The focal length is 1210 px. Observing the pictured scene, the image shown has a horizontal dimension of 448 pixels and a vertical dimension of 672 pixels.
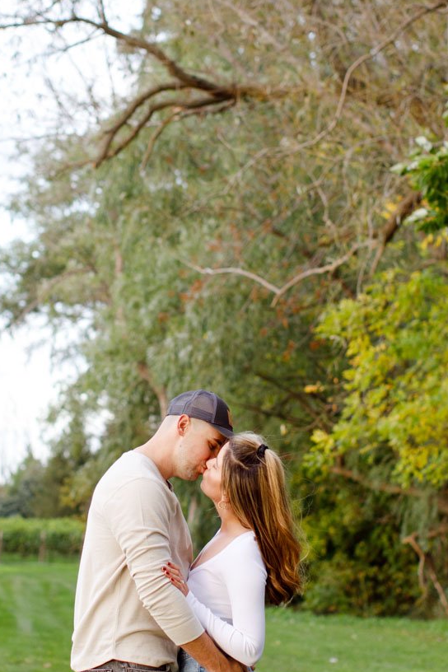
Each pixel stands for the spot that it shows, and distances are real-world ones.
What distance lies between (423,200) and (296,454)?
13.3m

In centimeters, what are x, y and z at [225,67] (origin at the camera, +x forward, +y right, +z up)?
(1410, 1, 314)

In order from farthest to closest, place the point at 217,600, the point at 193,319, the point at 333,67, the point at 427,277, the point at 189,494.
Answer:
the point at 189,494
the point at 193,319
the point at 427,277
the point at 333,67
the point at 217,600

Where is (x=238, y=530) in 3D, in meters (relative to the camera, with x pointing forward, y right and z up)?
(3.78, 0.04, -0.61)

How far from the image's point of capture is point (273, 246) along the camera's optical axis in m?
15.8

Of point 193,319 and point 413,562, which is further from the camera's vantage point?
point 413,562

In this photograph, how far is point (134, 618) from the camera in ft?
11.9

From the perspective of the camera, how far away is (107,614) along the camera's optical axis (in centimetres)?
364

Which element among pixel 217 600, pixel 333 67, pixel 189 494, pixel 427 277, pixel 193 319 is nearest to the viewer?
pixel 217 600

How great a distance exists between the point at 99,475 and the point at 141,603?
21.1 meters

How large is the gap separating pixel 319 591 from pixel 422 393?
27.7 feet

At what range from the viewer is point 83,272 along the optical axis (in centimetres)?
2172

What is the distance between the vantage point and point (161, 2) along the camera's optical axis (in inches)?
501

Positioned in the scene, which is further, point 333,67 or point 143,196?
point 143,196

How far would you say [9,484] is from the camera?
5586 centimetres

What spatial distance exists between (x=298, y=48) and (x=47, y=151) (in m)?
3.75

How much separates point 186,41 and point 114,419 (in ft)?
33.6

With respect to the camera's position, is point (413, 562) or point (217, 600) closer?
point (217, 600)

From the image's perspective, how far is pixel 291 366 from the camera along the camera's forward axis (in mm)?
19904

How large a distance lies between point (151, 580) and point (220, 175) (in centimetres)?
1276

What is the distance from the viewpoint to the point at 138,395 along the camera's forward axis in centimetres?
2024

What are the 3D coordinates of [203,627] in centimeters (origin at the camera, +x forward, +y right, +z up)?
(357, -6, -86)

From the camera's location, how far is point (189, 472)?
148 inches
